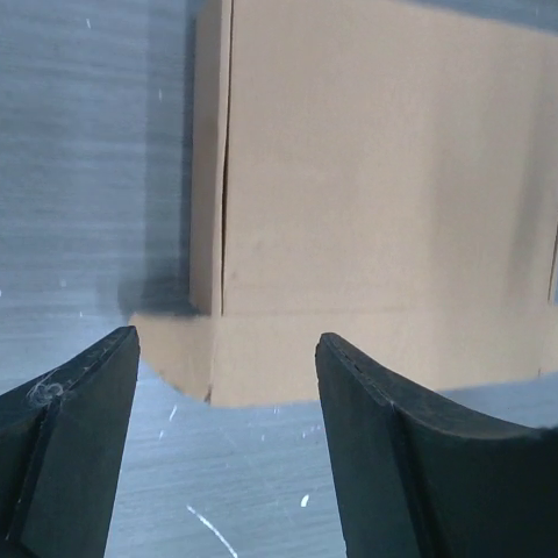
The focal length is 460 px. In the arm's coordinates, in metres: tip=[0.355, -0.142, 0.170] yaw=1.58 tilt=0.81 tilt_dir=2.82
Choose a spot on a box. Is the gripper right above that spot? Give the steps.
Box: pixel (385, 142)
Going straight down, the gripper lands at: (147, 277)
Offset right in the picture ≈ 0.130 m
Offset up in the picture ≈ 0.083 m
Picture right, in the arm's axes = (cos(yaw), sin(yaw)) = (cos(1.58), sin(1.58)) = (-0.009, 1.000)
Picture up, in the arm's axes = (-sin(yaw), cos(yaw)) = (-1.000, -0.009)
Move = offset right × picture right + offset up × picture up = 0.130 × (-0.009, 1.000) + 0.083 × (-1.000, -0.009) = (-0.084, 0.129) m
Goal = tip + move = (0.355, -0.142) + (-0.084, 0.129) = (0.271, -0.013) m
Distance to move = √((-0.084)² + 0.129²) = 0.154 m
Lined up (within 0.02 m)? 0.154 ≥ 0.02, so no
